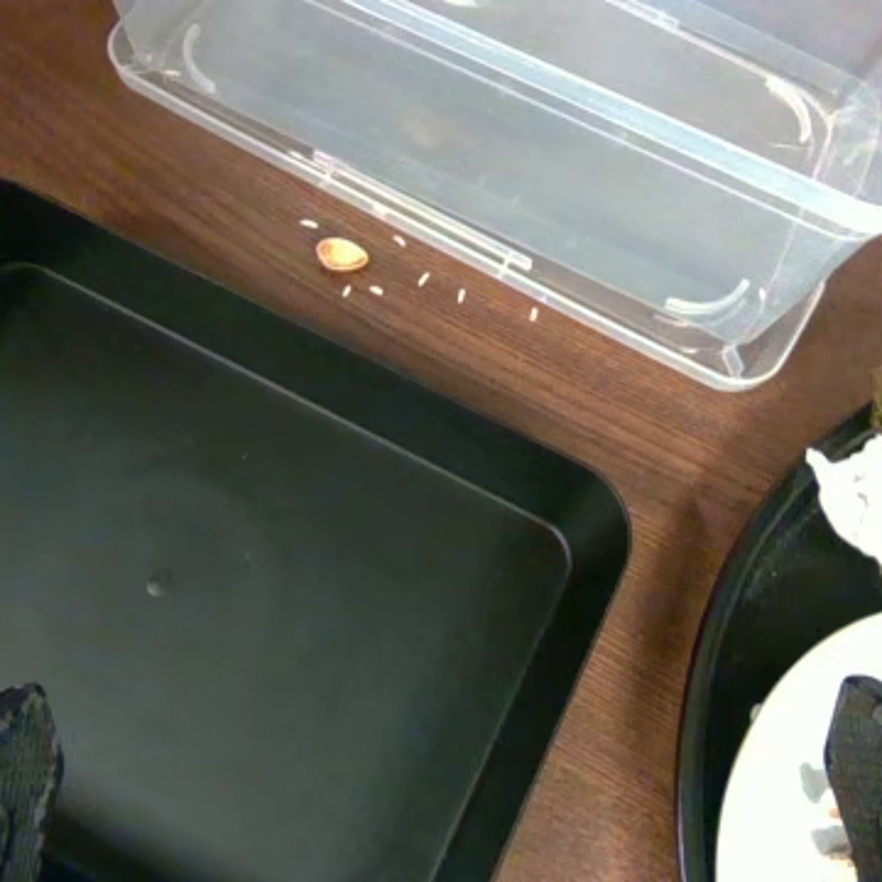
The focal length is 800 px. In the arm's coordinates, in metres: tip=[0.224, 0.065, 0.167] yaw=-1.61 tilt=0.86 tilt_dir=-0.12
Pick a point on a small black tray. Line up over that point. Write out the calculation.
Small black tray: at (799, 584)
Going straight down, the gripper lands at: (396, 756)
Gap right in the picture: about 0.146 m
Gap up in the picture: about 0.060 m
Picture right, in the arm's axes = (cos(yaw), sin(yaw)) = (cos(-1.61), sin(-1.61)) = (-0.039, -0.999)
Picture up, in the arm's axes = (-sin(yaw), cos(yaw)) = (0.999, -0.039)
Move = gap right * picture right + gap up * picture up = 0.146 * (-0.039, -0.999) + 0.060 * (0.999, -0.039) = (0.054, -0.148) m
New position = tip + move = (0.224, 0.065) + (0.054, -0.148) = (0.278, -0.083) m
Length of the move = sqrt(0.054^2 + (-0.148)^2) = 0.158 m
Lined up before moving (within 0.02 m)? 0.158 >= 0.02, so no
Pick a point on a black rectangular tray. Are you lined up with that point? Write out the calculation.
Black rectangular tray: at (47, 476)
Going straight down, the gripper lands at: (396, 756)
Gap right in the picture: about -0.126 m
Gap up in the picture: about 0.091 m
Picture right, in the arm's axes = (cos(yaw), sin(yaw)) = (cos(-1.61), sin(-1.61)) = (-0.039, -0.999)
Picture up, in the arm's axes = (-sin(yaw), cos(yaw)) = (0.999, -0.039)
Move = gap right * picture right + gap up * picture up = -0.126 * (-0.039, -0.999) + 0.091 * (0.999, -0.039) = (0.096, 0.122) m
New position = tip + move = (0.224, 0.065) + (0.096, 0.122) = (0.320, 0.187) m
Length of the move = sqrt(0.096^2 + 0.122^2) = 0.155 m
Lined up (within 0.02 m)? 0.155 >= 0.02, so no
